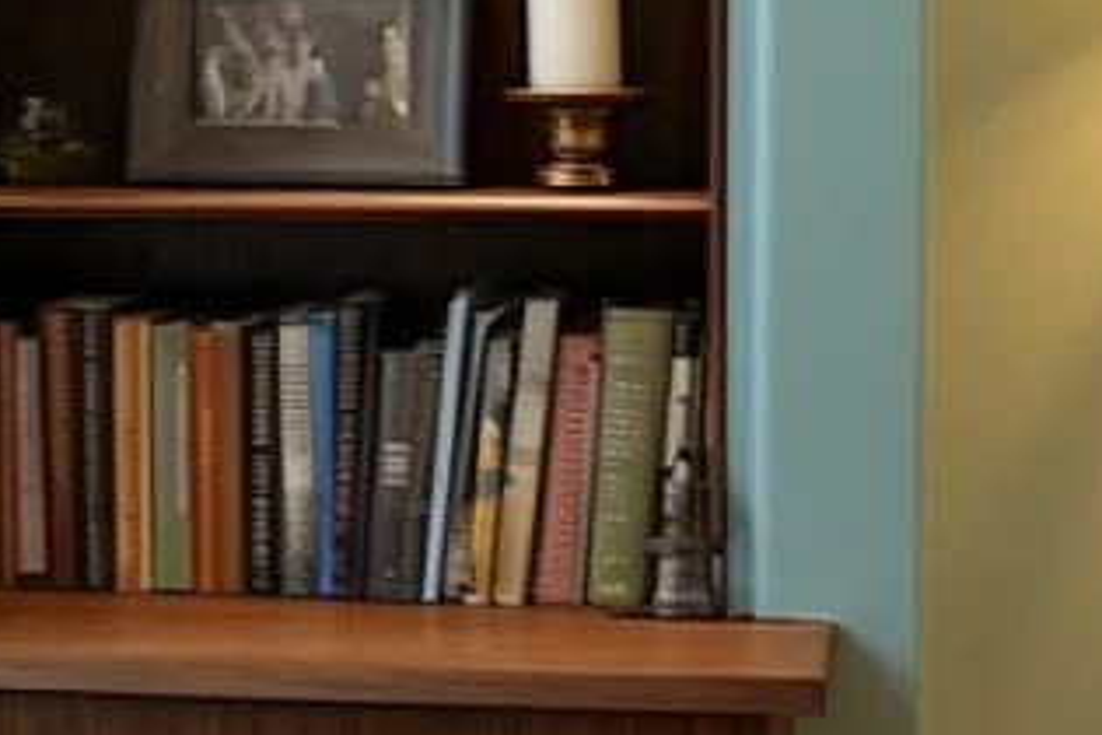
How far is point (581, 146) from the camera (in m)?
2.926
